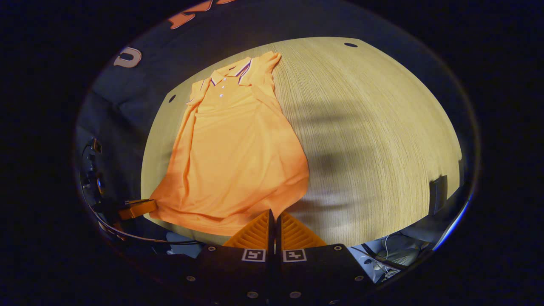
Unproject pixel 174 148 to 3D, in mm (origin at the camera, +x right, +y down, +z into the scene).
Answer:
(-265, -27, 297)

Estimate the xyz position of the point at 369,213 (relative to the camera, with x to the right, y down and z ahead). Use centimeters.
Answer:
(14.2, 9.4, 14.4)

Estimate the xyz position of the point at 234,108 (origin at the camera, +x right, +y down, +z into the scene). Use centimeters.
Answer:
(-8.3, -12.2, 27.5)

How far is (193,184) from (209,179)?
0.049 metres

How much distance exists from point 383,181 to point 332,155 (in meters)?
0.098

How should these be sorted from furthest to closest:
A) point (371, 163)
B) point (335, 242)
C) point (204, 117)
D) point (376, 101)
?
1. point (204, 117)
2. point (376, 101)
3. point (371, 163)
4. point (335, 242)

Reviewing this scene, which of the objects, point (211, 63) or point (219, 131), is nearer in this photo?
point (219, 131)

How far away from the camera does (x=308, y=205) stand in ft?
0.583

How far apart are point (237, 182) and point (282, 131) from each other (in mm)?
123

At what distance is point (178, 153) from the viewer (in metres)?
0.286

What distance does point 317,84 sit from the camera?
240mm

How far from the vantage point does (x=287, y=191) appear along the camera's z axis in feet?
0.602

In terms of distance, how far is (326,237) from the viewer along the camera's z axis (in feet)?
0.502

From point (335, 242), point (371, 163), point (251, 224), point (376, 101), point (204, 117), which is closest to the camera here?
point (251, 224)

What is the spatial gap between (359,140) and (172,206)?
0.405 meters

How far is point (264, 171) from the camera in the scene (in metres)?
0.210

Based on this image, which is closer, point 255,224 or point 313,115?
point 255,224

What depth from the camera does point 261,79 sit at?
0.269 metres

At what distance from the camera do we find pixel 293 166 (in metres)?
0.199

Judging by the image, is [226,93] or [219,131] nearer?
[219,131]

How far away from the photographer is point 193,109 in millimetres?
319

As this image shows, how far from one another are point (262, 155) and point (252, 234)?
0.145m

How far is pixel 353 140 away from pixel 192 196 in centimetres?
32.0
